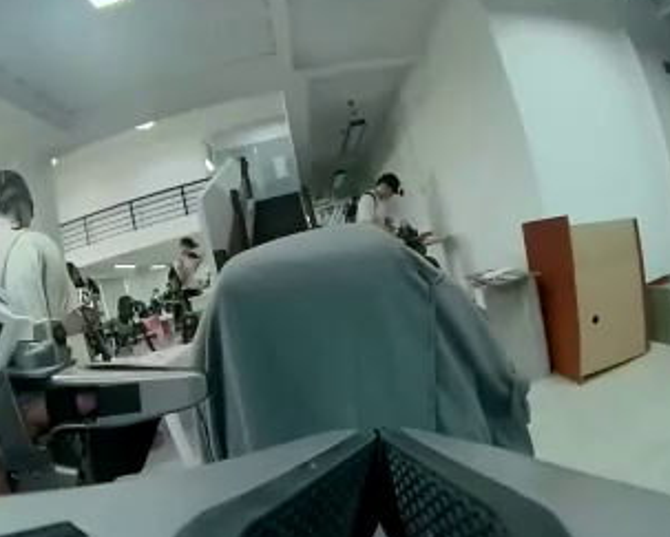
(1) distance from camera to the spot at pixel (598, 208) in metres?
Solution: 1.76 m
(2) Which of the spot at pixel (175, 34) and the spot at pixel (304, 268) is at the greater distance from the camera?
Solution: the spot at pixel (175, 34)
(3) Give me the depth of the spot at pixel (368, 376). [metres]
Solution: 0.52 m
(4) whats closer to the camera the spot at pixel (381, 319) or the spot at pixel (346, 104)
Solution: the spot at pixel (381, 319)
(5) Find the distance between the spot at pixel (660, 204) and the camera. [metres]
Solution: 1.80 m
